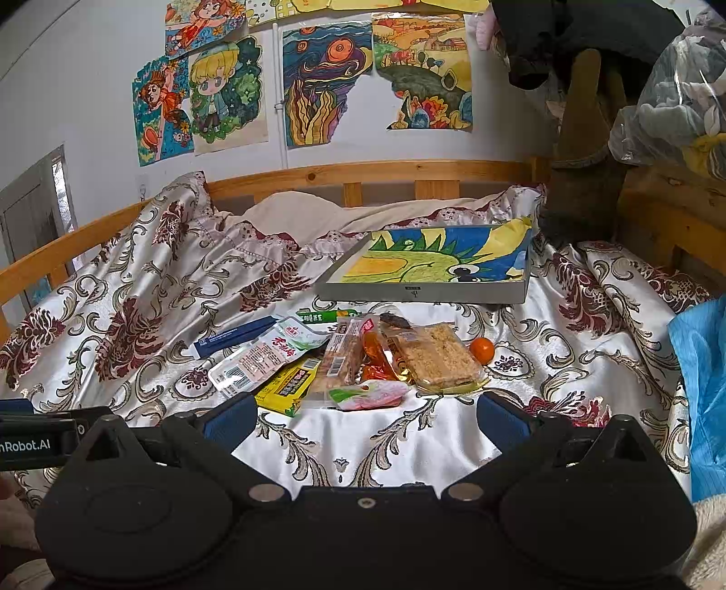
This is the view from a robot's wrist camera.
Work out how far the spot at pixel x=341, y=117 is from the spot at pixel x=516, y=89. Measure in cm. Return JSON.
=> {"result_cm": 50.1}
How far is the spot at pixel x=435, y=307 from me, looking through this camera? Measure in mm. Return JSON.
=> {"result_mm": 487}
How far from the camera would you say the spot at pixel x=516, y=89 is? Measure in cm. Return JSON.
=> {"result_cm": 72.5}
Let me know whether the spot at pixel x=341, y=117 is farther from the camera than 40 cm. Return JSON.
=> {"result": true}
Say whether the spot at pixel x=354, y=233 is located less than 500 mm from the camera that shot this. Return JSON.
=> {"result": false}
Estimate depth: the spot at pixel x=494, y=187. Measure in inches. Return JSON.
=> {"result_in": 32.2}
